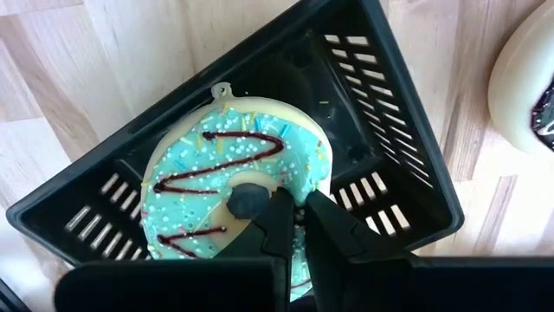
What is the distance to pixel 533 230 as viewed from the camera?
0.626 ft

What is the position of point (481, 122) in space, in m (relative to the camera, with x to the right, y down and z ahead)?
(0.111, -0.017, 0.151)

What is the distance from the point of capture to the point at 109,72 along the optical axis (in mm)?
135

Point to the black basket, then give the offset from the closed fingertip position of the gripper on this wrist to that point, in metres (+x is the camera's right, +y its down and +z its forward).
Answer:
[389, 174], offset (0.048, -0.008, 0.036)

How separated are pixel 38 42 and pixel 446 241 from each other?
261 mm

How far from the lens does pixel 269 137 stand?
0.092m

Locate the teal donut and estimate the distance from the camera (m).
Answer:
(235, 195), 0.098 m

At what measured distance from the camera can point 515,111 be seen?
0.402ft

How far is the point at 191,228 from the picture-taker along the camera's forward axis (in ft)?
0.323

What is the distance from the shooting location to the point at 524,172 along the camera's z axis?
0.168 metres

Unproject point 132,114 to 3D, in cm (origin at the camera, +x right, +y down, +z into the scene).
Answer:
(-7.4, -2.1, 14.6)

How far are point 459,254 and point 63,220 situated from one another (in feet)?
0.792

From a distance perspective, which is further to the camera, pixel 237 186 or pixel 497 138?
pixel 497 138

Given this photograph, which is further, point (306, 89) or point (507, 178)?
point (507, 178)

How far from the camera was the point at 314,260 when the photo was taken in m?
0.083

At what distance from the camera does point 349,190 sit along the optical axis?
0.513ft

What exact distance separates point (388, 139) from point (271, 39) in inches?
2.93

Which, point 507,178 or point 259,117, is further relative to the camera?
point 507,178

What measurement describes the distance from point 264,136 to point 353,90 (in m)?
0.058
